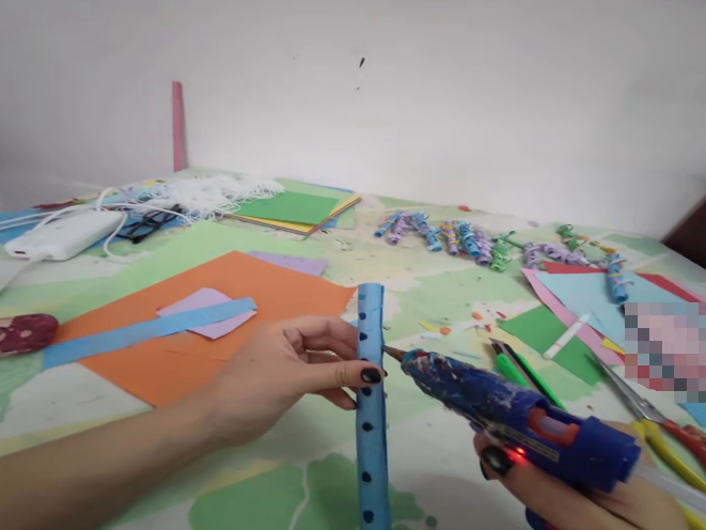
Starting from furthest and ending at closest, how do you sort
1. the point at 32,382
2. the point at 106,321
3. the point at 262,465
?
the point at 106,321 → the point at 32,382 → the point at 262,465

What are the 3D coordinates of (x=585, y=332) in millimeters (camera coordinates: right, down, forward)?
(288, 111, 419)

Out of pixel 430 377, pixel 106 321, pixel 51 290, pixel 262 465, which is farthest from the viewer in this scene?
pixel 51 290

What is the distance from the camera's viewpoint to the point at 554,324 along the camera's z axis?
16.75 inches

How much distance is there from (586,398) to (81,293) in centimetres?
53.9

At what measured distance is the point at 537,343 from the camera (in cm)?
38.7

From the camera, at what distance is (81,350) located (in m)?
0.302

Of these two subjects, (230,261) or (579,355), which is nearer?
(579,355)

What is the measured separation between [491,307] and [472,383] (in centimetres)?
31.0

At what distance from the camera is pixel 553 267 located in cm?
55.2

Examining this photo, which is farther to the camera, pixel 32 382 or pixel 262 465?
pixel 32 382

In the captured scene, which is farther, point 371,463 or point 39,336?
point 39,336

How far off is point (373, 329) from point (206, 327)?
0.204 m

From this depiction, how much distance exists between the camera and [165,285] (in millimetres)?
400

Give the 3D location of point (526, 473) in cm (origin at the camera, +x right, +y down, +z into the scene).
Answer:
(7.3, 11.6, 14.3)

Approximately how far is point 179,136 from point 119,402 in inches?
34.07

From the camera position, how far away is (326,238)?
1.902 feet

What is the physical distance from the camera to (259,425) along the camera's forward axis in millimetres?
192

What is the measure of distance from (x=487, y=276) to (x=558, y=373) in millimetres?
217

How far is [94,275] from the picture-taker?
0.402 m

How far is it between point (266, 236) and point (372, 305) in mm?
390

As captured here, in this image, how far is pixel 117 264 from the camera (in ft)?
1.410

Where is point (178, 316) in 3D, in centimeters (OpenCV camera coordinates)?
(-18.3, 7.1, 35.1)
